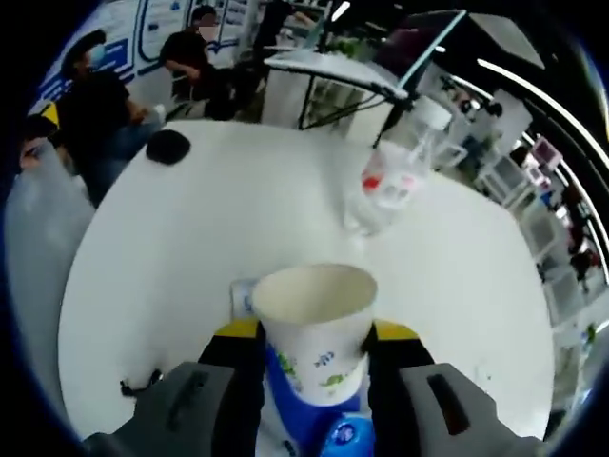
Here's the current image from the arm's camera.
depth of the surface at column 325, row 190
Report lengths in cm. roughly 28.5 centimetres
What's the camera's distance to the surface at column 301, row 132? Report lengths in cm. roughly 37.1 centimetres
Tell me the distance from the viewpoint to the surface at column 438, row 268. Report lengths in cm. roughly 25.7 centimetres
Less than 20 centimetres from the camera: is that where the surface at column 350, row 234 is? nope
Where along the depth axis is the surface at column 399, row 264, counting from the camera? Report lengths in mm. roughly 243 millimetres
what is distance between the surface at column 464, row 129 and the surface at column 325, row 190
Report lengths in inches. roughly 132.8 inches
